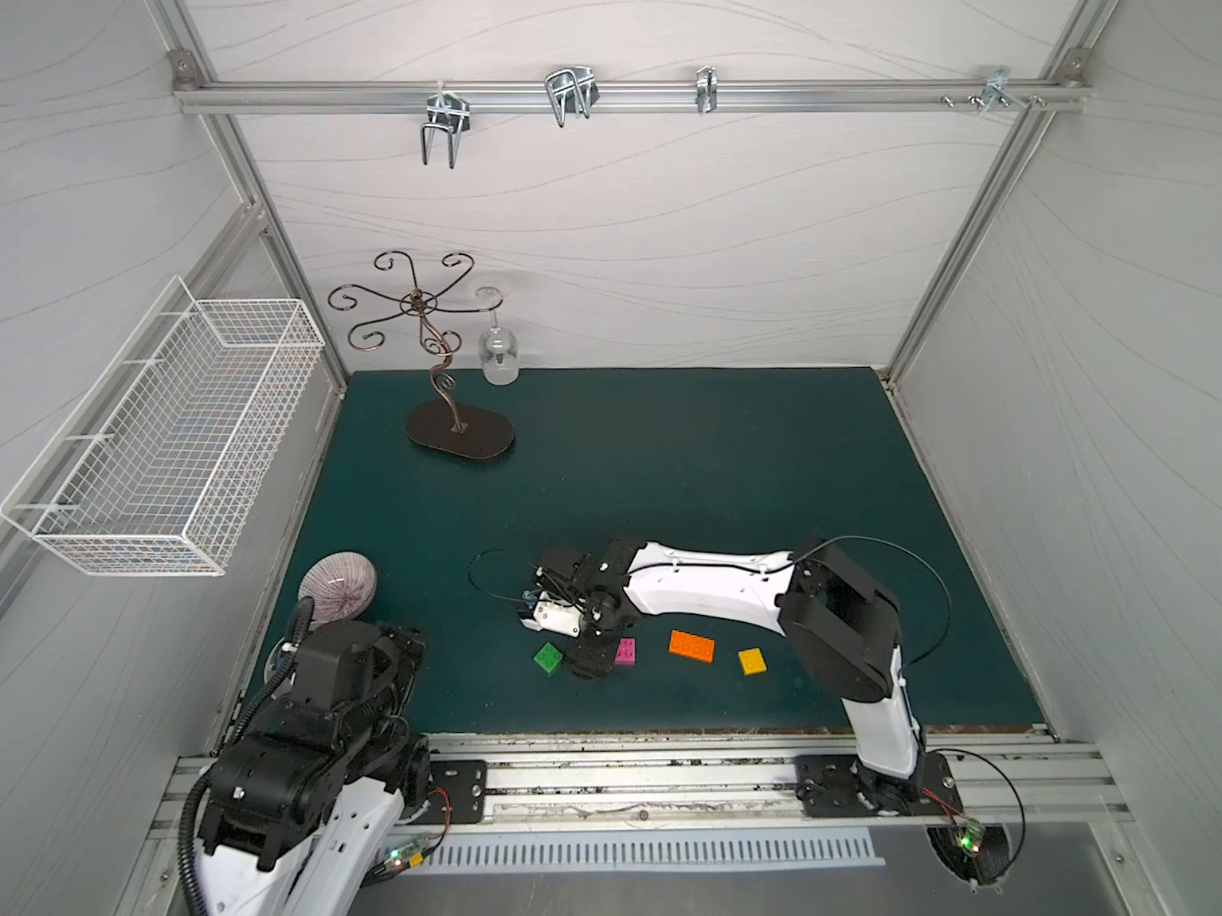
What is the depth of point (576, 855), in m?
0.712
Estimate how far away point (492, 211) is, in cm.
98.6
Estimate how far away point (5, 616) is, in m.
0.523
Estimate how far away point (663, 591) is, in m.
0.593
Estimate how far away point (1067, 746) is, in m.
0.832
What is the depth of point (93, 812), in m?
0.641
